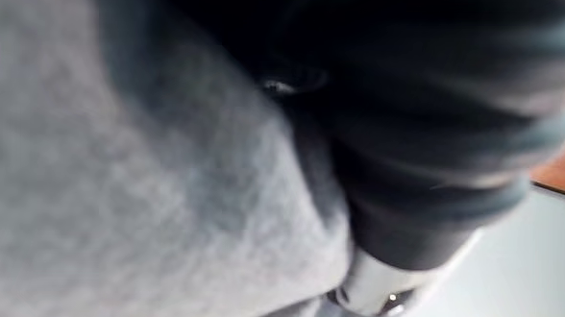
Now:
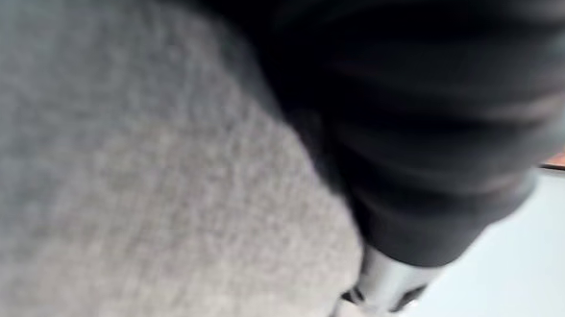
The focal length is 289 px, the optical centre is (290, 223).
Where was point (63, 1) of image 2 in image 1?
out of view
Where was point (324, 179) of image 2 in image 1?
moved
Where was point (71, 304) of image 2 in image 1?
out of view
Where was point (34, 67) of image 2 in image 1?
out of view
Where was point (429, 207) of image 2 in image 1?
on the gripper
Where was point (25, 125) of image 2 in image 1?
out of view
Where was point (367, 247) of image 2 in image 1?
on the gripper
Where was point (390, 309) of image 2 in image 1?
on the gripper
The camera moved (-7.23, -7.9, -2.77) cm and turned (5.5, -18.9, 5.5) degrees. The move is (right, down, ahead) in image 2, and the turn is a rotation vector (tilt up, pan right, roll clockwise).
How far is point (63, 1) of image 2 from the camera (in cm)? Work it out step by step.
In image 1: out of view, so can't triangulate
Estimated depth ≈ 3.7 cm
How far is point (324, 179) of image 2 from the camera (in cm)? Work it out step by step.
In image 1: it moved, so can't triangulate
Estimated depth ≈ 6.4 cm
